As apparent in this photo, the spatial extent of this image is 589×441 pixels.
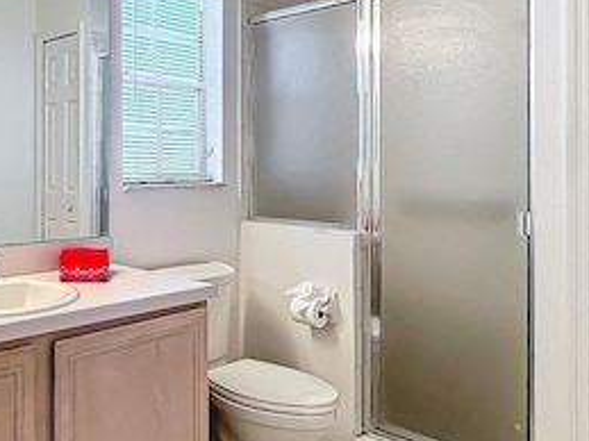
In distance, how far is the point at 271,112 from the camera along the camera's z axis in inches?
117

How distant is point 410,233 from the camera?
264 cm

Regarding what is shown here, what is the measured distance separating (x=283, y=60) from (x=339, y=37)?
0.97 ft

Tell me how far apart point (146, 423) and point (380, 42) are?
1703 mm

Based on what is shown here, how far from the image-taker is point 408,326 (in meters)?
2.70

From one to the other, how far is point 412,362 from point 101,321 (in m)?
1.40

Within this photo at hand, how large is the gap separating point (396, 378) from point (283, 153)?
1.03 meters

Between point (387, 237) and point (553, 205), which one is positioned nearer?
point (553, 205)

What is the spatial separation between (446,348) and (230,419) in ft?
2.79

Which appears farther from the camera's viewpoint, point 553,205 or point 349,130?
point 349,130

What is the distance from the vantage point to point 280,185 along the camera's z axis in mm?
2964

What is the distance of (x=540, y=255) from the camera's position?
2.31 meters

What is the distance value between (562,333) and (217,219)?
1.32m

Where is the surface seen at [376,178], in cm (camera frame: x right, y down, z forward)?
(29, -18, 271)

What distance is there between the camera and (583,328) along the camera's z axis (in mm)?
2236

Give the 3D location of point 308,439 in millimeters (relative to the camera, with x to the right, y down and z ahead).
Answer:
(13, 709, 2250)

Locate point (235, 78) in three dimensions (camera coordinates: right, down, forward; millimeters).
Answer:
(-284, -655, 2893)

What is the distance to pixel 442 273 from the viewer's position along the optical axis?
259 centimetres

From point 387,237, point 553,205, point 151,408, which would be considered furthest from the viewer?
point 387,237

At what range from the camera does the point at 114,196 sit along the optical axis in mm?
2348

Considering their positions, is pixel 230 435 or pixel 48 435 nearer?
pixel 48 435

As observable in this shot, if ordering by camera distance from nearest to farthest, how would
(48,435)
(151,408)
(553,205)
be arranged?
1. (48,435)
2. (151,408)
3. (553,205)

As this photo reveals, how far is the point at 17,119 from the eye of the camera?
78.8 inches
